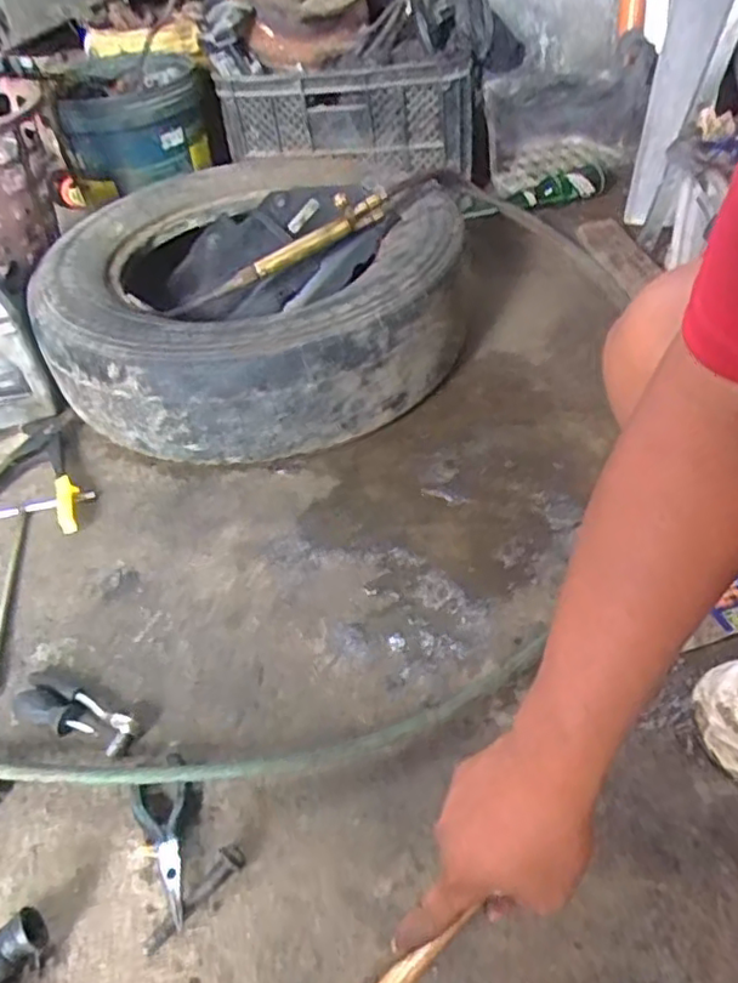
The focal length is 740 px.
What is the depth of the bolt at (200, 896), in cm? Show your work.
Opposite edges: (145, 945), (242, 850)
True span parallel to the image plane ≈ 11.3 cm
Apparent span = √((242 − 145)² + (945 − 850)²) = 136 px
Depth = focal length × true span ÷ apparent span = 740 × 11.3 ÷ 136 = 61.5 cm
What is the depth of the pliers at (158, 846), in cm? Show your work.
Opposite edges: (176, 783), (174, 931)
True span parallel to the image plane ≈ 13.2 cm
Apparent span = √((176 − 174)² + (931 − 783)²) = 148 px
Depth = focal length × true span ÷ apparent span = 740 × 13.2 ÷ 148 = 66.0 cm
